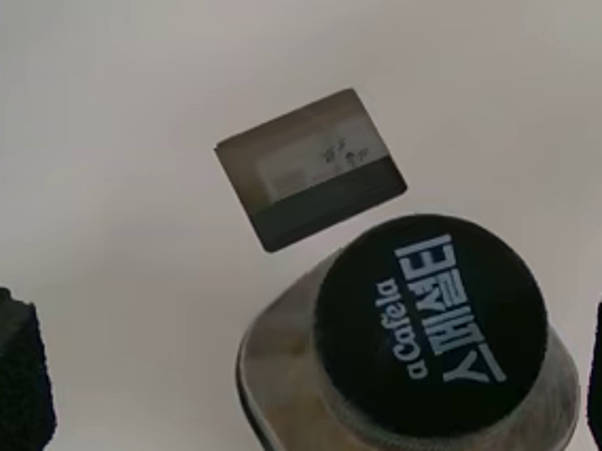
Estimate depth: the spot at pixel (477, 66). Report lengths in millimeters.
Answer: 339 mm or so.
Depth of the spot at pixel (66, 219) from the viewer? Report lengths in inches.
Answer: 12.7 in from the camera.
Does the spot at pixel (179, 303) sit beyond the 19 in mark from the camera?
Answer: no
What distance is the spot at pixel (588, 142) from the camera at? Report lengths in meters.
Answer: I'd say 0.325 m.
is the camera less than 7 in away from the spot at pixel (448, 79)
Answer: no
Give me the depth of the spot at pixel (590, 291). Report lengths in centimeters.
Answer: 30.3 cm.
